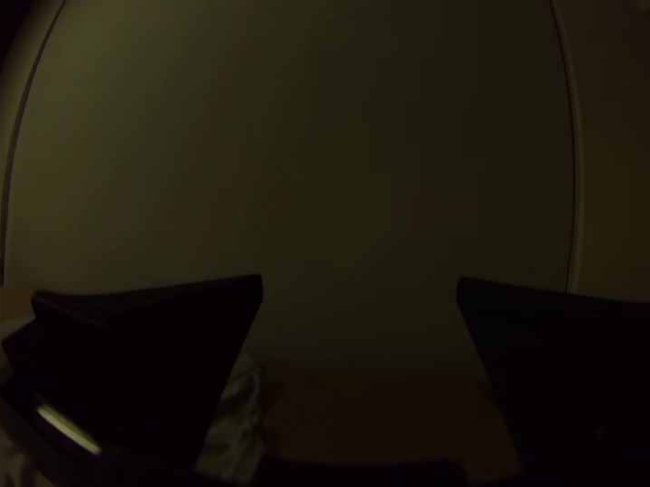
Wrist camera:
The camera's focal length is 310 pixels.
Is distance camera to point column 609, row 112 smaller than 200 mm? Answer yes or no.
no

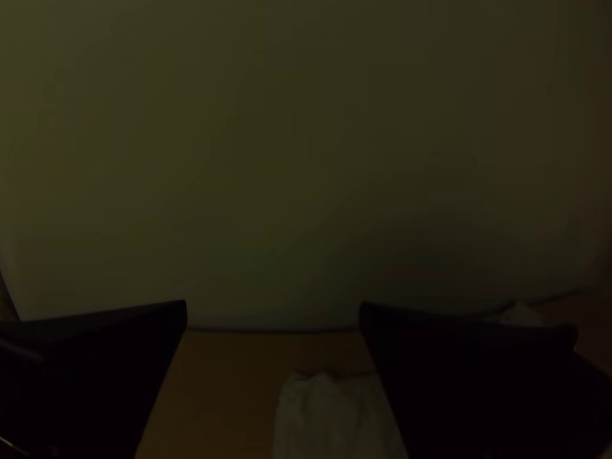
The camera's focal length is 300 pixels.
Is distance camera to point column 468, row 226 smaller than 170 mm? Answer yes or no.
no

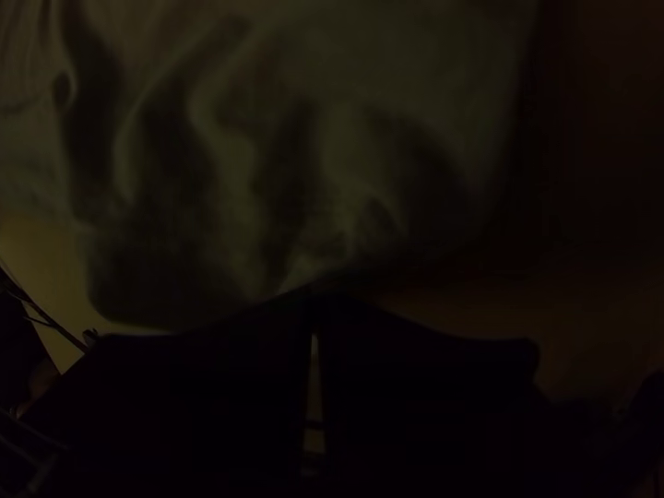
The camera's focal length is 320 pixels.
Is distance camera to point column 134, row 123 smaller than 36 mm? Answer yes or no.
no

